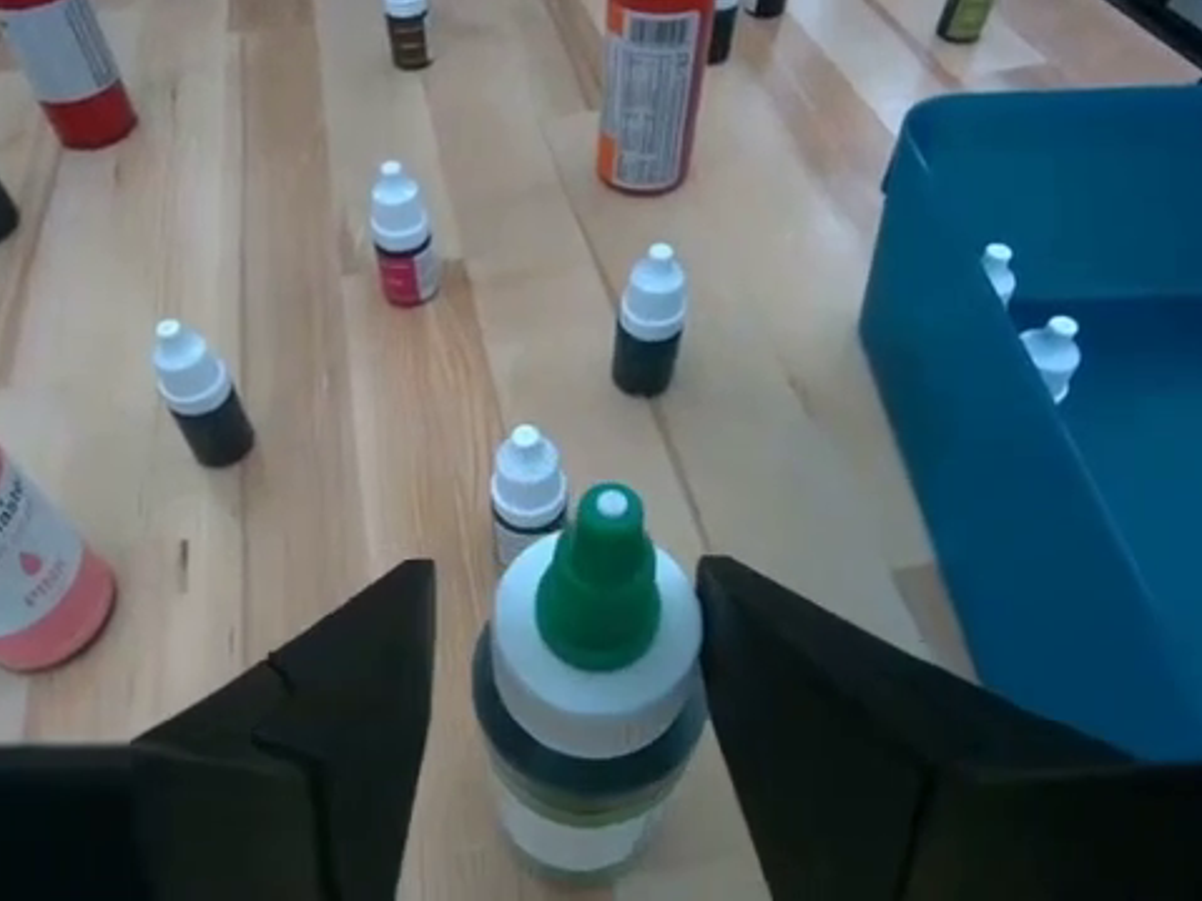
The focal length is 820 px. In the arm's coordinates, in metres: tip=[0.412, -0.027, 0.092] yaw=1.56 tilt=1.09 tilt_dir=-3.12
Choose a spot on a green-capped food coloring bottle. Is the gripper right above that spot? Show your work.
Green-capped food coloring bottle: at (588, 678)
Going straight down, the gripper lands at: (574, 599)
Offset right in the image ≈ 0.000 m
Offset up in the image ≈ -0.013 m
Image right, in the arm's axes = (cos(yaw), sin(yaw)) = (cos(1.56), sin(1.56)) = (0.011, 1.000)
Image up, in the arm's axes = (-sin(yaw), cos(yaw)) = (-1.000, 0.011)
Move = offset right × image right + offset up × image up = 0.000 × (0.011, 1.000) + (-0.013) × (-1.000, 0.011) = (0.013, 0.000) m
Target = tip + move = (0.412, -0.027) + (0.013, 0.000) = (0.425, -0.027) m
Distance to move = √(0.013² + 0.000²) = 0.013 m
Lined up (within 0.02 m)? 0.013 < 0.02, so yes
